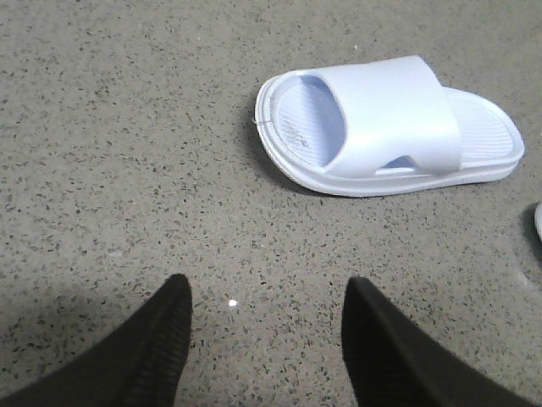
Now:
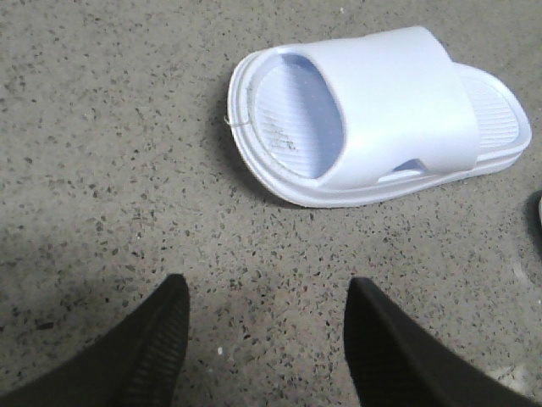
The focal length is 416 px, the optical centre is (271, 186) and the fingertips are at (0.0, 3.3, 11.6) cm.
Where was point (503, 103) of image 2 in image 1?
[499, 124]
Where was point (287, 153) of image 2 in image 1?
[301, 148]
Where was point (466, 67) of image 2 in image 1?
[464, 93]
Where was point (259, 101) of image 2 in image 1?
[280, 109]
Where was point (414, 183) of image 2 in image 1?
[411, 181]
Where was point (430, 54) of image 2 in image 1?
[421, 77]
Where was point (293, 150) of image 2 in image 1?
[306, 147]
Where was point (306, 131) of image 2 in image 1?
[318, 135]
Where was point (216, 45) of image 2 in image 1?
[249, 70]
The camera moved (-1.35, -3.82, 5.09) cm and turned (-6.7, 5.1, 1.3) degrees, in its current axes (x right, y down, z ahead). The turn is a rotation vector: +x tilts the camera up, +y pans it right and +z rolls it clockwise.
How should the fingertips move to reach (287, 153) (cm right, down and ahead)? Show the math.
Match in image 1: (301, 148)
Lens distortion: small
Corrected for the turn = (301, 148) rotated by (6.7, -5.1, -1.3) degrees = (263, 98)
Parallax in y = 98 - 153 = -55 px
Pixels from centre = 98 - 186 = -88 px
Depth = (focal length · move down - pixels from centre · move ahead) / parallax = (416 · (-3.82) - (-88) · 5.09) / (-55) = (-1589.12 - (-447.92)) / (-55) = -1141.2 / (-55) = 20.7 cm
Right of the camera = (x - centre x) · depth / focal length = (287 - 271) · 20.7 / 416 = 0.8 cm
Down from the camera = (y - centre y) · depth / focal length = (153 - 186) · 20.7 / 416 = -1.6 cm
Offset = (right, down, depth) - fingertips = (0.8, -1.6, 20.7) - (0.0, 3.3, 11.6) = (0.8, -4.9, 9.1) cm
Between the fingers? no
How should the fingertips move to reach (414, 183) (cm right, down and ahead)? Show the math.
Match in image 1: (411, 181)
Lens distortion: small
Corrected for the turn = (411, 181) rotated by (6.7, -5.1, -1.3) degrees = (371, 130)
Parallax in y = 130 - 183 = -53 px
Pixels from centre = 130 - 186 = -56 px
Depth = (focal length · move down - pixels from centre · move ahead) / parallax = (416 · (-3.82) - (-56) · 5.09) / (-53) = (-1589.12 - (-285.04)) / (-53) = -1304.08 / (-53) = 24.6 cm
Right of the camera = (x - centre x) · depth / focal length = (414 - 271) · 24.6 / 416 = 8.5 cm
Down from the camera = (y - centre y) · depth / focal length = (183 - 186) · 24.6 / 416 = -0.2 cm
Offset = (right, down, depth) - fingertips = (8.5, -0.2, 24.6) - (0.0, 3.3, 11.6) = (8.5, -3.5, 13.0) cm
Between the fingers? no
